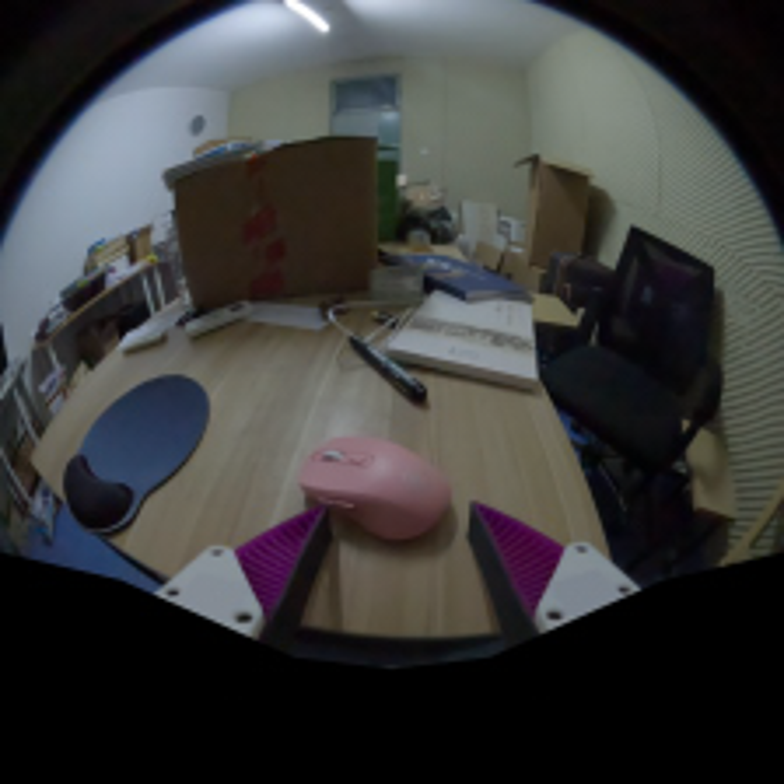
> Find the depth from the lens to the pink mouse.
17.7cm
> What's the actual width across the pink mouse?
5.5cm
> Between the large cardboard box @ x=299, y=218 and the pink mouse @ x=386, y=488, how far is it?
49.7cm
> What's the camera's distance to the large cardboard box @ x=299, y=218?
46.8cm
